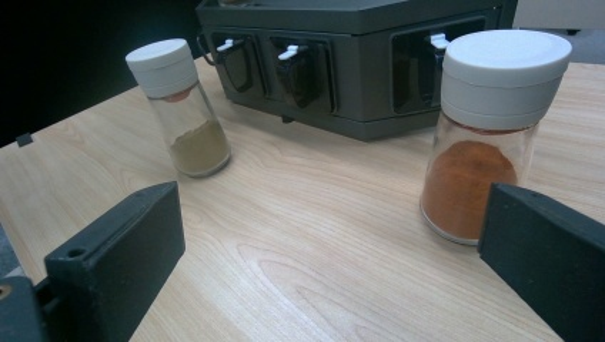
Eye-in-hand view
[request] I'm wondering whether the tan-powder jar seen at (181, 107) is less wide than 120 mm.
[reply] Yep
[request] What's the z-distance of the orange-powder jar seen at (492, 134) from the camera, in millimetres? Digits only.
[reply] 187
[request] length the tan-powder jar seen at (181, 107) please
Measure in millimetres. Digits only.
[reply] 154
